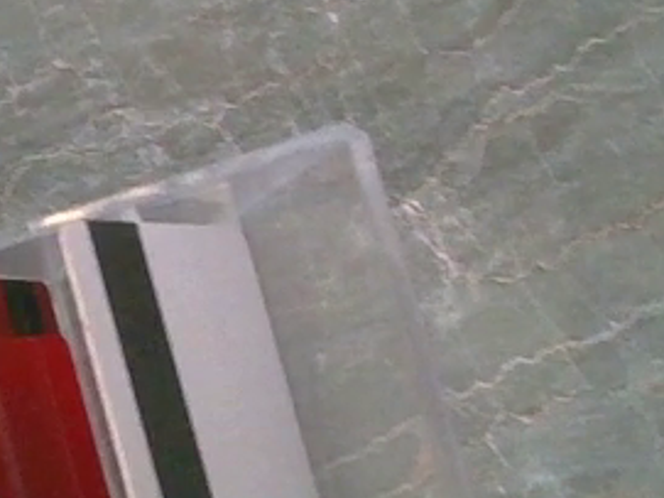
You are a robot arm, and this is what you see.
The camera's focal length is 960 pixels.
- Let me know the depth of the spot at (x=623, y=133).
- About 20.9 centimetres.
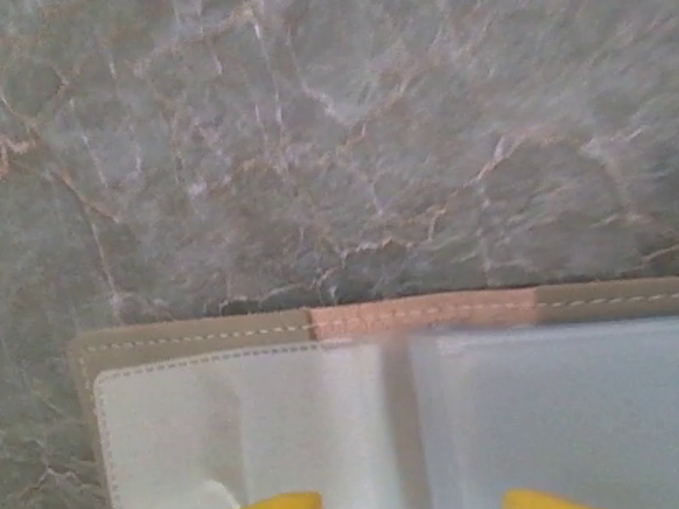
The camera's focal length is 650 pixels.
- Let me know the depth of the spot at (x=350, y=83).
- About 12.3 centimetres.
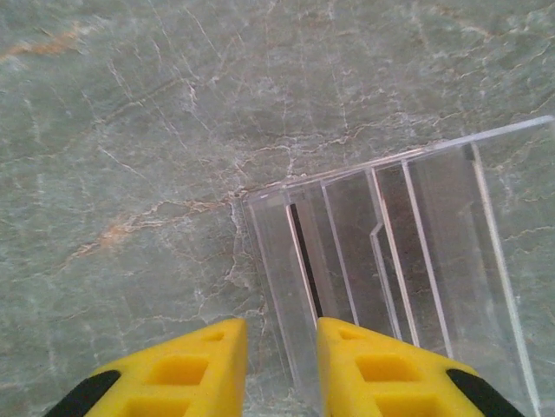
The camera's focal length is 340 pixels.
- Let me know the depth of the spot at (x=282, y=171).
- About 17.6 centimetres.
